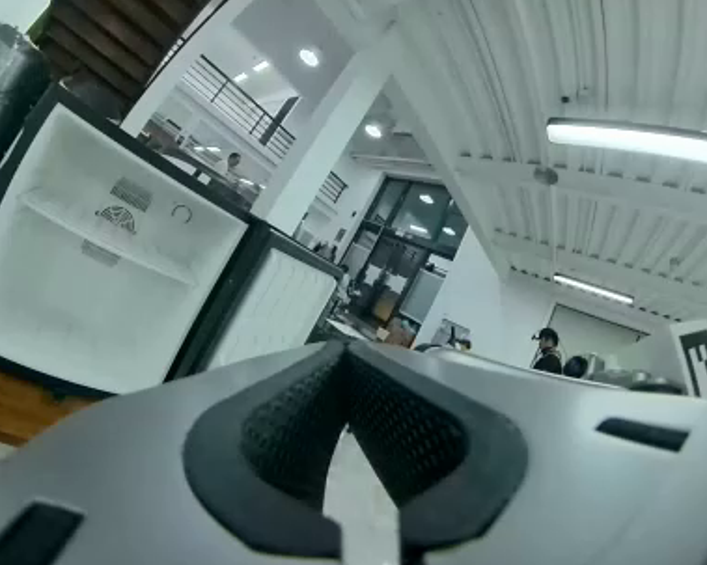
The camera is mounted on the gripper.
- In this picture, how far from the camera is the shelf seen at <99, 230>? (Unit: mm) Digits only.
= 448
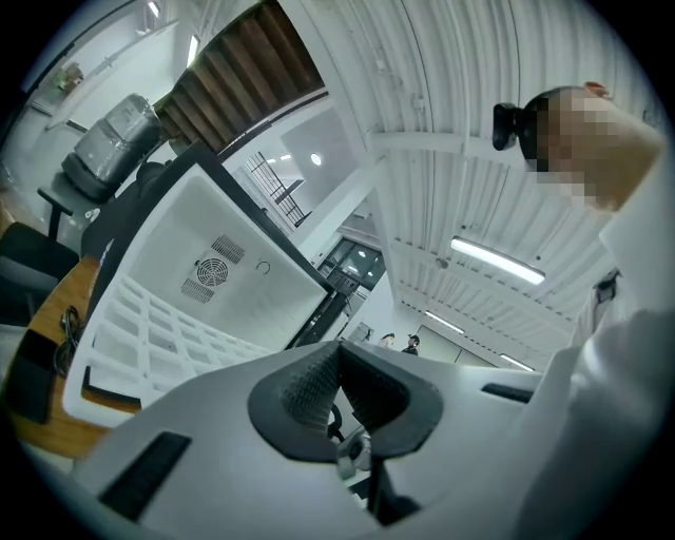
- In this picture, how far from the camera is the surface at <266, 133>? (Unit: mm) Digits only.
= 1003
